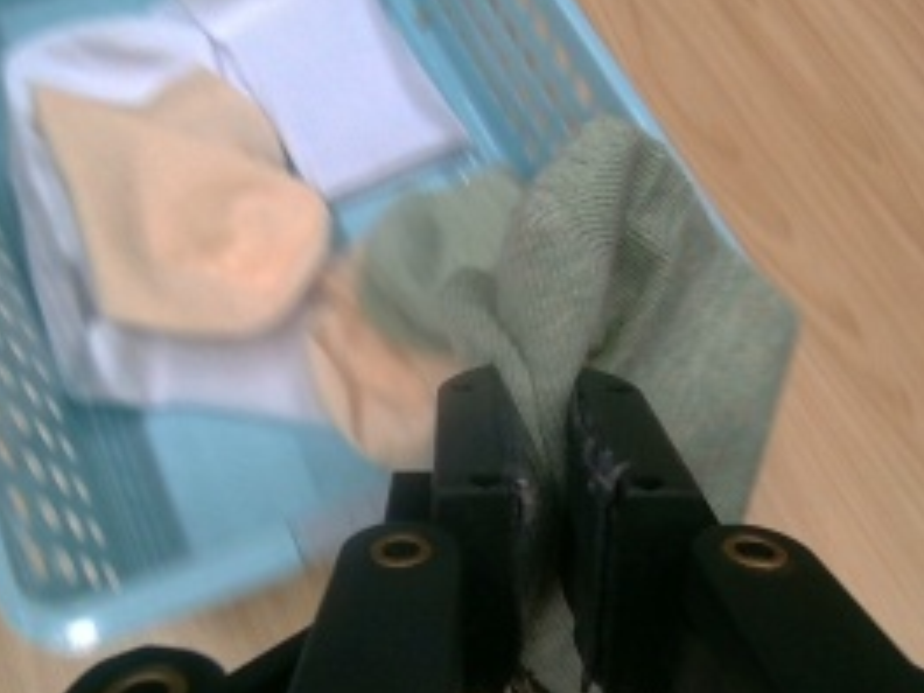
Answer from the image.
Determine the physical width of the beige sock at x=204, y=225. 8.5 centimetres
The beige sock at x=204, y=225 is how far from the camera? 27.6 centimetres
